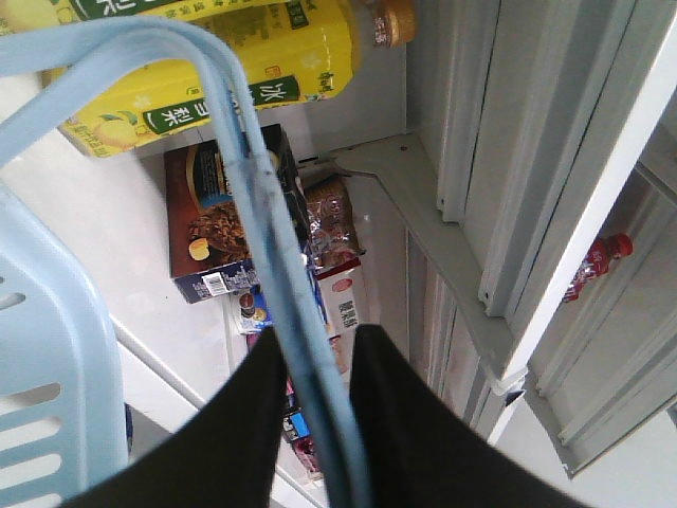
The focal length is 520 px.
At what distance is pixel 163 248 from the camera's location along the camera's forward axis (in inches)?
17.24

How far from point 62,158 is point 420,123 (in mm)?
481

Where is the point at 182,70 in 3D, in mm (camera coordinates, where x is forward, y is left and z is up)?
(304, 82, 96)

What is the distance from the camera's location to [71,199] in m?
0.288

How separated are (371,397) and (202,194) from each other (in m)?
0.425

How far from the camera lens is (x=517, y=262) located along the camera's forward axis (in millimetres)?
456

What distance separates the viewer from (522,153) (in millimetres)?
362

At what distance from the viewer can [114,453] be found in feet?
0.782

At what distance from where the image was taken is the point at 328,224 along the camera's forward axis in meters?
0.729

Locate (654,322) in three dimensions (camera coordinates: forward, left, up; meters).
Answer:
(0.737, -0.466, -0.123)

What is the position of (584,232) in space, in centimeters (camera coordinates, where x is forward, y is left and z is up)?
(31.1, -15.5, 0.2)

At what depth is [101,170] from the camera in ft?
1.109

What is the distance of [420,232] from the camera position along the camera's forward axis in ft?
2.107

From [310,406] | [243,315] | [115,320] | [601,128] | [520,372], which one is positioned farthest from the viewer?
[243,315]

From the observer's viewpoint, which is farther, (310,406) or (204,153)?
(204,153)

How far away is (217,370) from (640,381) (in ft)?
2.177

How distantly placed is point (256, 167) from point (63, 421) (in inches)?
7.51

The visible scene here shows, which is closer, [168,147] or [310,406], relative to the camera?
[310,406]

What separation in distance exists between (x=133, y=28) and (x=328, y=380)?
9.6cm

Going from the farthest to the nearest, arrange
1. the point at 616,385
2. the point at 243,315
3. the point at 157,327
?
1. the point at 616,385
2. the point at 243,315
3. the point at 157,327

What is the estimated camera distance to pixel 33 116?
15.2cm

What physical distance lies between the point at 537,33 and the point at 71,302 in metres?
0.321
